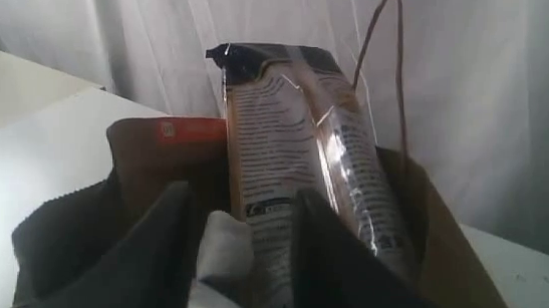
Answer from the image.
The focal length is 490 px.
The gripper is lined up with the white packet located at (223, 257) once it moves zero inches left and two inches down.
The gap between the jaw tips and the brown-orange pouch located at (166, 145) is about six inches.
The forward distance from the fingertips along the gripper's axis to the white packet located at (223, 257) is two inches.
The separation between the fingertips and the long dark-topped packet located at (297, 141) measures six inches.
